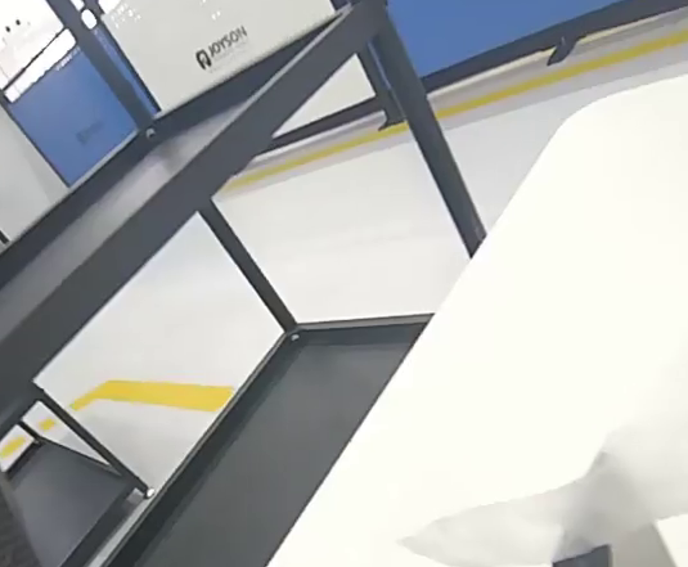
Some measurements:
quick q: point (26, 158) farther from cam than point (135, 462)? Yes
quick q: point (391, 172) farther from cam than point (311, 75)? Yes
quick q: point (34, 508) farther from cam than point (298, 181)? No
